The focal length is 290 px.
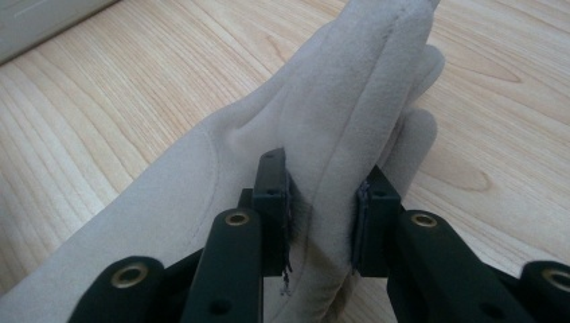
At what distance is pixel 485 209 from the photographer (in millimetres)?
117

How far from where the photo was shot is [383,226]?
2.95 inches

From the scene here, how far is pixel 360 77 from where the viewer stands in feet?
0.259

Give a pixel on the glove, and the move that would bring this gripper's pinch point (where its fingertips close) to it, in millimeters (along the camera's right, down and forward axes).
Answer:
(336,101), offset (6, -23, -30)

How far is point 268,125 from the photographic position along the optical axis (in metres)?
0.126

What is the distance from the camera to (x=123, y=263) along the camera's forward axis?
5.9 centimetres

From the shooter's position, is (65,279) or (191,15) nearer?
(65,279)

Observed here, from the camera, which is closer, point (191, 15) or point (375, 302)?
point (375, 302)

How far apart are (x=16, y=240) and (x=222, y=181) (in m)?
0.097

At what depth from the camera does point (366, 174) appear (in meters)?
0.084

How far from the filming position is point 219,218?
70mm

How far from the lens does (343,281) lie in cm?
9.1

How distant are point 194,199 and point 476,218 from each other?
0.364 feet

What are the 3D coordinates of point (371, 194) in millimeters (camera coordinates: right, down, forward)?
(22, 9, 75)

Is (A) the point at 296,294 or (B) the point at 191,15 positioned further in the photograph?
(B) the point at 191,15

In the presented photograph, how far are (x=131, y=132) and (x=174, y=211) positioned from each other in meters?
0.066

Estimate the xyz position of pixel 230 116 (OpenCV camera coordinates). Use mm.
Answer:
(-26, -21, 141)

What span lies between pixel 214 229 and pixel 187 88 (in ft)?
0.381
